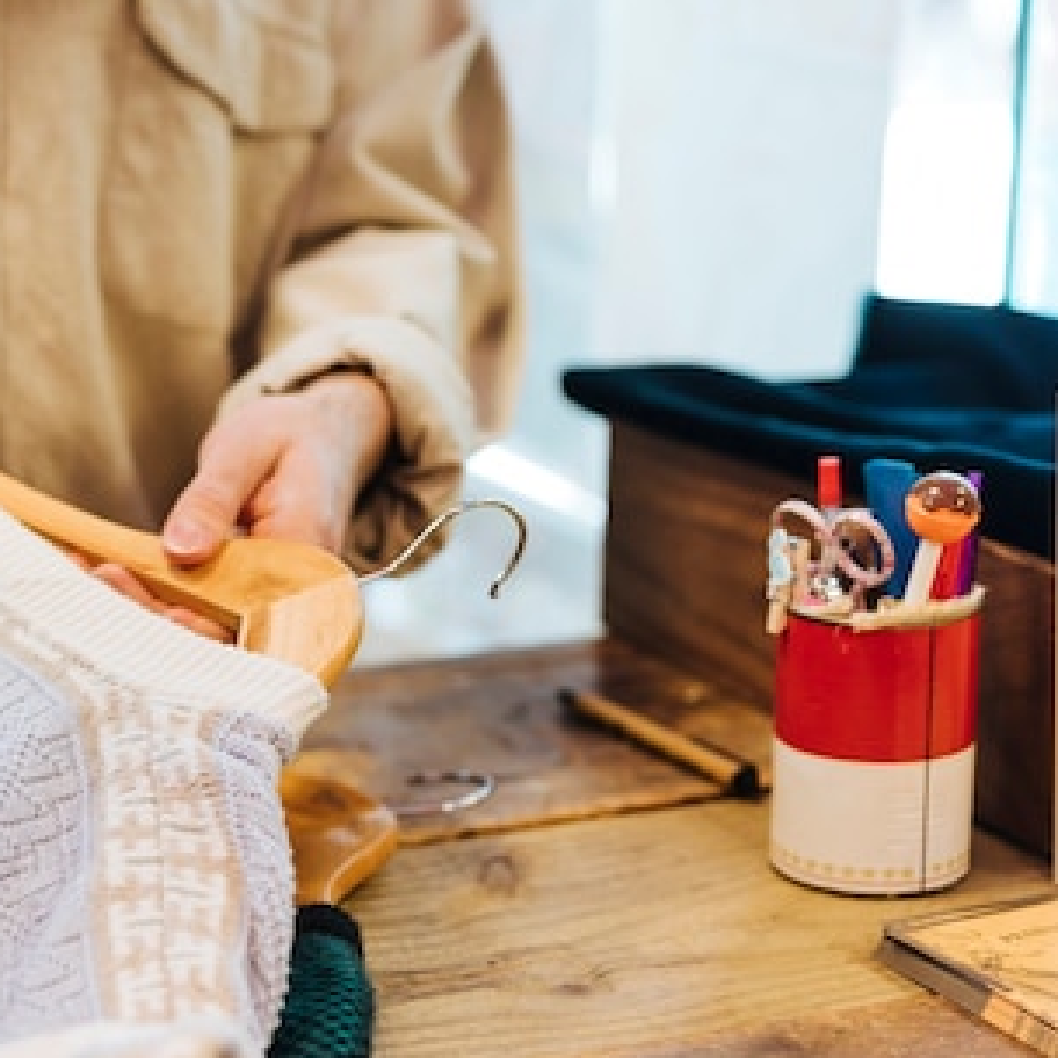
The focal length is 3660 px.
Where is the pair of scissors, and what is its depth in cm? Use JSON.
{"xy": [823, 558], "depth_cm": 151.4}
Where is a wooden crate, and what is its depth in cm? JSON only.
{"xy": [725, 607], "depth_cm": 177.3}
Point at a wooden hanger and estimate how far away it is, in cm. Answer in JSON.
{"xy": [259, 617], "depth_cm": 148.1}
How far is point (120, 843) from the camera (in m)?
1.33
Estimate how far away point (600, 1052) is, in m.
1.39
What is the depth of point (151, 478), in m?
1.91
